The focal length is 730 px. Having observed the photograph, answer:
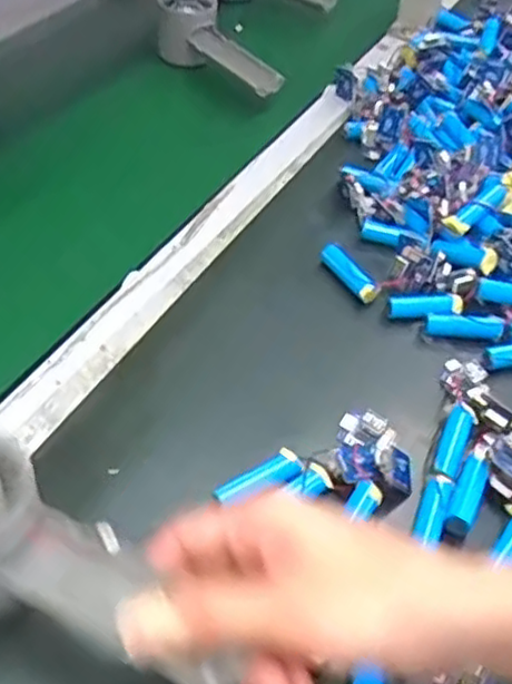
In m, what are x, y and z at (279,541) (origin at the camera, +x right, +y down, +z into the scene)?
(0.009, 0.077, 0.282)

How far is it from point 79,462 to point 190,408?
0.077 metres

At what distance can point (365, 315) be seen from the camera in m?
0.497

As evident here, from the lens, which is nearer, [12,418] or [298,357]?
[12,418]

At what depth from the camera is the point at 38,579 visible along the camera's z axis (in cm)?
28.5

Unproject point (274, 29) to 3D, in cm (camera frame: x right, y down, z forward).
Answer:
(2.0, -34.2, 79.0)

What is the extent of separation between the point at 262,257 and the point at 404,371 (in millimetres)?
133

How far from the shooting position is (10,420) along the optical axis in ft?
1.364

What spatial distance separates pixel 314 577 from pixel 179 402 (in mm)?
213

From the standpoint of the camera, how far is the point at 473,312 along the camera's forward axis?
0.487 metres

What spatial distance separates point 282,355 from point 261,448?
61 mm

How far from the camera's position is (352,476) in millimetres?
396

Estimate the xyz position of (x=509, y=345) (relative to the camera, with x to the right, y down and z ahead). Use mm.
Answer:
(163, 2, 472)

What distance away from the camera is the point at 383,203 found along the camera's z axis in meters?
0.544

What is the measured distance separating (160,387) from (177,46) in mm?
380

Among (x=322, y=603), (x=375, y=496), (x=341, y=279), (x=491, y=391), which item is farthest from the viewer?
(x=341, y=279)

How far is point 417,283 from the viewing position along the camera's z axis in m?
0.500

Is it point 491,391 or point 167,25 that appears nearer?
point 491,391

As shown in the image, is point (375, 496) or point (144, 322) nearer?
point (375, 496)

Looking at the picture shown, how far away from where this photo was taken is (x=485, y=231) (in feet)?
1.713

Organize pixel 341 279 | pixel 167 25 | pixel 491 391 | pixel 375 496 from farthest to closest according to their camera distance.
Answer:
pixel 167 25
pixel 341 279
pixel 491 391
pixel 375 496

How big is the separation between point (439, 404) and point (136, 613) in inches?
10.04

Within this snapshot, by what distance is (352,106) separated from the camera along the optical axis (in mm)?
633
